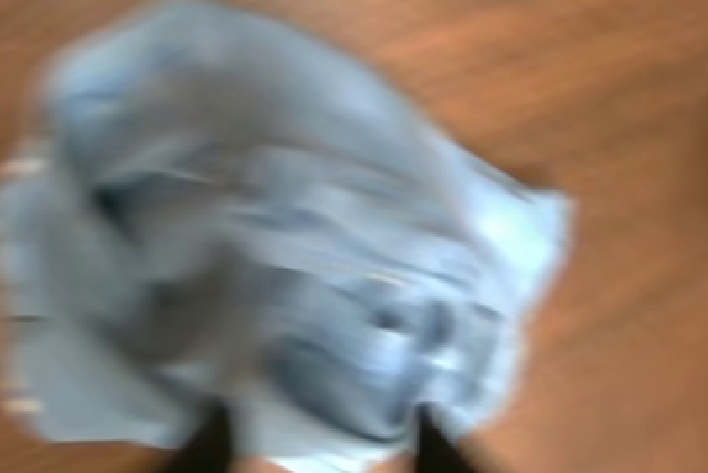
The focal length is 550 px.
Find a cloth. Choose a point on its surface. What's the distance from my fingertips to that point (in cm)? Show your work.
Where the fingertips would meet: pixel (319, 422), depth ≈ 9.5 cm
Cloth: pixel (261, 249), depth ≈ 24.0 cm
Forward = object depth - fingertip depth = 24.0 - 9.5 = 14.5 cm
Right of the fingertips ≈ -2.7 cm
Down from the fingertips ≈ -2.4 cm
Straight-line distance = √(forward² + right² + down²) = √(14.5² + (-2.7)² + (-2.4)²) = 14.9 cm
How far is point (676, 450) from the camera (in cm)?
34.8
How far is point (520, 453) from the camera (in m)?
0.329
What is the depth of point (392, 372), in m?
0.268
